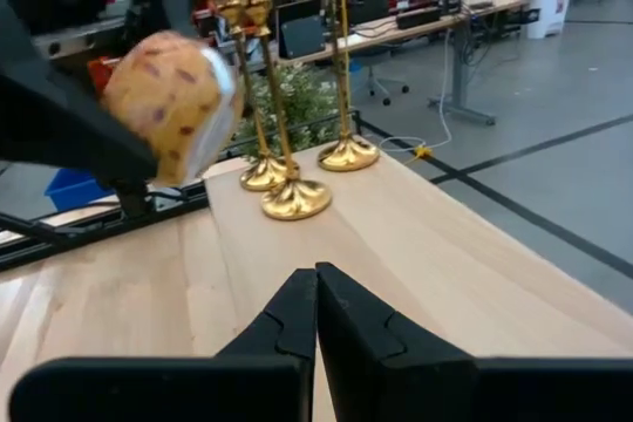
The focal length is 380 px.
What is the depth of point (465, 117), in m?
2.98
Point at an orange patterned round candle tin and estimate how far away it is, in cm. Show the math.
Pixel: (171, 104)
Opposite edges: (138, 43), (216, 156)
Size in the image = √((216 - 138)² + (156 - 43)²) = 137 px
Physical size ≈ 5.2 cm
Depth = focal length × physical size / size in the image = 380 × 5.2 / 137 = 14.4 cm
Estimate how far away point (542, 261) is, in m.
0.24
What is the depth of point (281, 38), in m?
2.14
